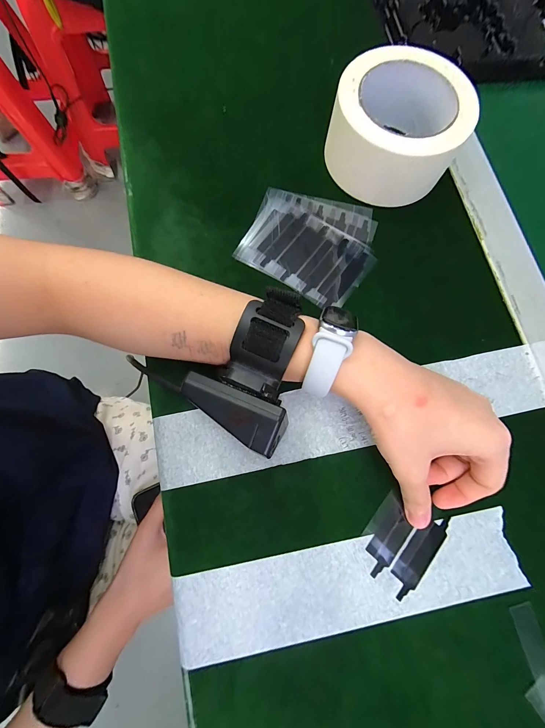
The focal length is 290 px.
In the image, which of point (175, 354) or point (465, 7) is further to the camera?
point (465, 7)

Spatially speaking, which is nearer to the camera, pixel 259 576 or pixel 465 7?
pixel 259 576

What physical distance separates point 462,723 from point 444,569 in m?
0.08

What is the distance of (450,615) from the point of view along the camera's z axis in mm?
192

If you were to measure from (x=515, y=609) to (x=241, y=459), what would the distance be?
20.9 centimetres

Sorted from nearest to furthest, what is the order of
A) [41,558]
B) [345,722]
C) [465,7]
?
[345,722] → [41,558] → [465,7]

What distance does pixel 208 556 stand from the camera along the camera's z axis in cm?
19.4

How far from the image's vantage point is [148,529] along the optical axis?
0.29m

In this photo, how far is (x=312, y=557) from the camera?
19.6 cm

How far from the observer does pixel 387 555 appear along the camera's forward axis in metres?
0.20

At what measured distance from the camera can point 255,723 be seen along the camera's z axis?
0.17m

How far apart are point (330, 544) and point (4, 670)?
1.078 ft

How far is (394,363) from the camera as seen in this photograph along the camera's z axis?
167mm

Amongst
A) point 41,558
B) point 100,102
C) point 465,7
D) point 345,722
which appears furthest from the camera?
point 100,102

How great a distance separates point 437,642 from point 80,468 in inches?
14.24

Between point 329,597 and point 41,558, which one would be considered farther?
point 41,558

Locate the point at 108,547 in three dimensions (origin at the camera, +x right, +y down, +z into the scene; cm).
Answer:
(-20.8, 23.3, 36.6)

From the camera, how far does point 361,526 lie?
20.1 cm

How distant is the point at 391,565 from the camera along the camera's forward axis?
0.20 m

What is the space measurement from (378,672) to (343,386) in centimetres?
18.9

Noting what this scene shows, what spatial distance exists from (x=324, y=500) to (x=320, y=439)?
4.3cm

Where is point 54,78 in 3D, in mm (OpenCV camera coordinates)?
(-635, -830, 838)

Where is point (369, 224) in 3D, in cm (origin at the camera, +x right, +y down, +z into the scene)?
(8.9, -12.8, 26.6)
